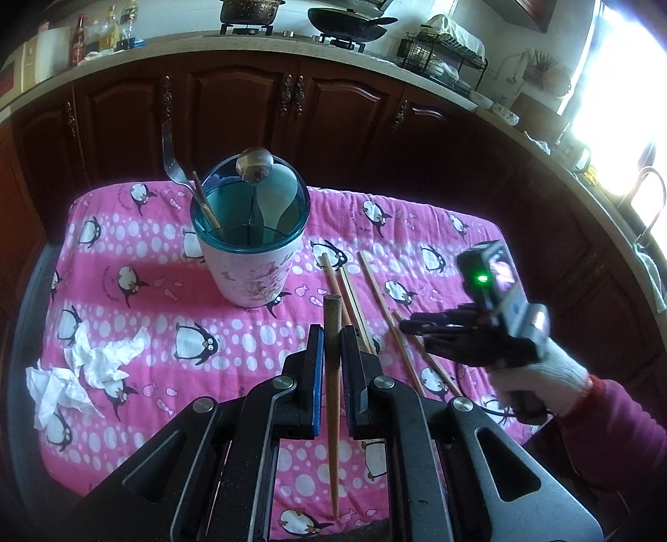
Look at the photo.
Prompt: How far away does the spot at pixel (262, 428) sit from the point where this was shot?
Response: 5.6 cm

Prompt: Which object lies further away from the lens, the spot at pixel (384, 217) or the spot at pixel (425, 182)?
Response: The spot at pixel (425, 182)

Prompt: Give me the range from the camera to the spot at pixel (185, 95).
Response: 57.3 cm

